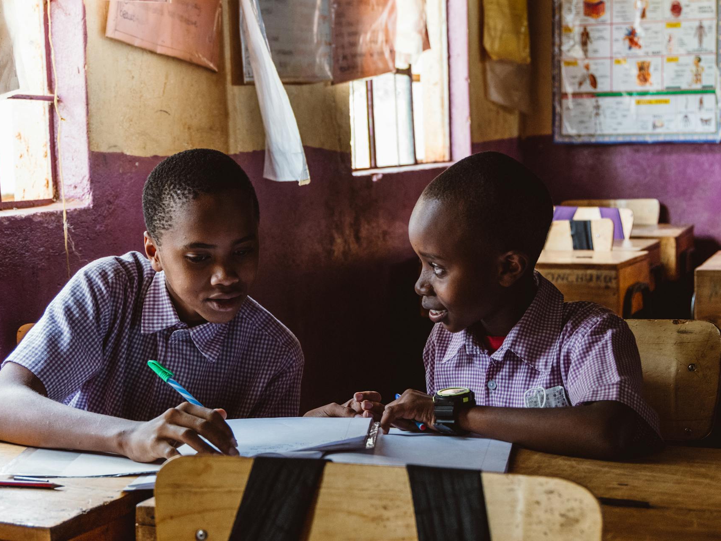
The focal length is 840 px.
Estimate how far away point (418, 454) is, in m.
1.257
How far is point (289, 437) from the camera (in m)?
1.329
